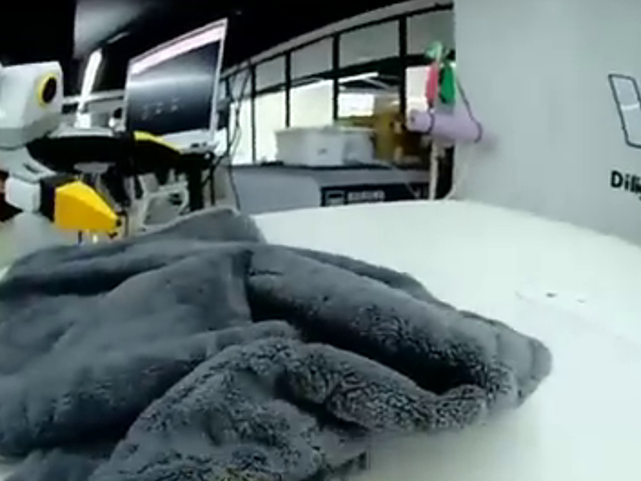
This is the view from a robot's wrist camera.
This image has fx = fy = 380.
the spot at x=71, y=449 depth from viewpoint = 0.11m
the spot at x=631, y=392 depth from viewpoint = 0.16m
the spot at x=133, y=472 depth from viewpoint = 0.08m
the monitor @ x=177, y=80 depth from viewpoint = 0.70m
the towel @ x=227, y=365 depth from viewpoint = 0.11m
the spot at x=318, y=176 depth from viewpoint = 2.20m
